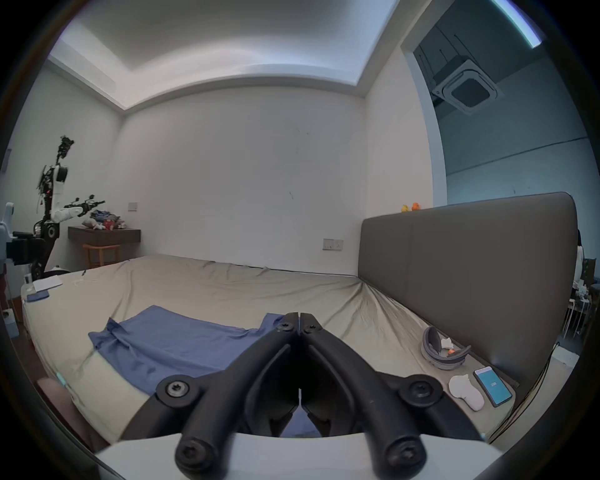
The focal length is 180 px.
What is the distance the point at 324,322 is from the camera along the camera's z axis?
25.03 inches

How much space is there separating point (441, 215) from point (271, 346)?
76.5cm

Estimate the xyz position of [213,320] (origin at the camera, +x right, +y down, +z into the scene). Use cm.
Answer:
(-31.2, 29.0, 55.0)

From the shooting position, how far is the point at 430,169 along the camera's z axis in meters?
0.684

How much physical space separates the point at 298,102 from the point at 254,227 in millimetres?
1317

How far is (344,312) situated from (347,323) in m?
0.107

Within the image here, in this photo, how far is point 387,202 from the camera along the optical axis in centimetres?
114.2

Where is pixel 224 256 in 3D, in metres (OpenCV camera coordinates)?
(-0.659, 0.144, 1.465)

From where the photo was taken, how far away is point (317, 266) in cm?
149.9

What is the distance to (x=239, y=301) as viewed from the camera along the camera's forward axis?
0.763m

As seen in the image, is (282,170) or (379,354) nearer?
(379,354)

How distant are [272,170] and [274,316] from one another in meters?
1.230

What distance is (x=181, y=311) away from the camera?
552 mm

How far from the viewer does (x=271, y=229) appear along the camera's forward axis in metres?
1.471

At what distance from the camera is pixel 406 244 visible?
0.805 meters

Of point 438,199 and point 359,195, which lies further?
point 359,195

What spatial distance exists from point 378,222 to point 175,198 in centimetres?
179.1

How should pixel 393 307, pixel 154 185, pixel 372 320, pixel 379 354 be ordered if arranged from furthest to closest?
pixel 154 185 > pixel 393 307 > pixel 372 320 > pixel 379 354

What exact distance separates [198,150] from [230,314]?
156.9 centimetres

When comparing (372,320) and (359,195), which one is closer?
(372,320)

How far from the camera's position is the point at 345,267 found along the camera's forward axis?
4.935ft

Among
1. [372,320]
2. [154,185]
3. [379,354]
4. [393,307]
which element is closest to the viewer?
[379,354]

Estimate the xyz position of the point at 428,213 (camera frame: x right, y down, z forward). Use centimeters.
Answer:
(56.3, -11.8, 64.0)
